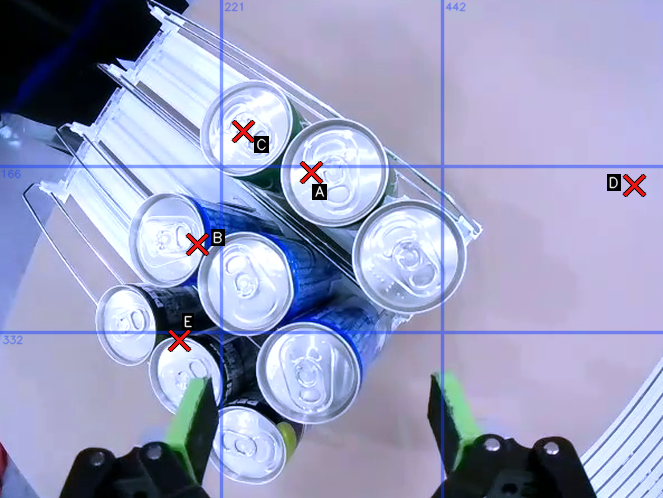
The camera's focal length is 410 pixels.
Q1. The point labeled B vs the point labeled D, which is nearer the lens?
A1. The point labeled B

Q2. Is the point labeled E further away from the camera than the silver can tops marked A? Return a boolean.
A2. True

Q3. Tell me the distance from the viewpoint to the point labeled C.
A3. About 19.9 cm

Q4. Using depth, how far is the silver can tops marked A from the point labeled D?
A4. About 29.1 cm

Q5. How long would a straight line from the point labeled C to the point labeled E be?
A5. About 12.5 cm

